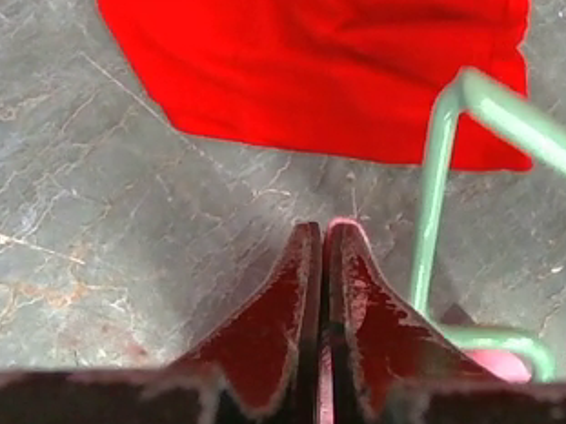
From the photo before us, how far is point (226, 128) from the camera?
1.052 feet

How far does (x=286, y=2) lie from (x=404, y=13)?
54 mm

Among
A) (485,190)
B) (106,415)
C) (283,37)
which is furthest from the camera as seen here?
(485,190)

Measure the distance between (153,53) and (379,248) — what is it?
0.446 feet

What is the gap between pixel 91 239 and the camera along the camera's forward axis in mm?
327

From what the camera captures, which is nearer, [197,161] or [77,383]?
[77,383]

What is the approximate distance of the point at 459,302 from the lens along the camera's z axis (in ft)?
1.12

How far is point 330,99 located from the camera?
0.32m

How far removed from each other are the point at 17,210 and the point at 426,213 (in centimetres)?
18.5

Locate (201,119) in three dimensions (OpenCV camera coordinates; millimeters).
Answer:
(-36, -42, 319)

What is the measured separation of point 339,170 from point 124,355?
0.420 ft

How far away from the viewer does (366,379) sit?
0.247 ft

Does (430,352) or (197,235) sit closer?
(430,352)

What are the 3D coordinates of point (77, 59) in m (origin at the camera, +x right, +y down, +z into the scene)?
(-0.092, -0.069, 0.321)

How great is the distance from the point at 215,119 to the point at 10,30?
3.91 inches

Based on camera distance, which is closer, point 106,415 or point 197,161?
point 106,415

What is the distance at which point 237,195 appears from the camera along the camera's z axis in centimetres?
33.0

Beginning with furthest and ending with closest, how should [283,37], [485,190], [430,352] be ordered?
[485,190]
[283,37]
[430,352]

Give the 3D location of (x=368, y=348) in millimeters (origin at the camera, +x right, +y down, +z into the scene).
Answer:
(10, 16, 86)

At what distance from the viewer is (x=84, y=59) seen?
1.054 feet

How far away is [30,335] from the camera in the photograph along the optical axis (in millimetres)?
327

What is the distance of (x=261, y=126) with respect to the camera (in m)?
0.32

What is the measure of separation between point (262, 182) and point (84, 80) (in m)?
0.09
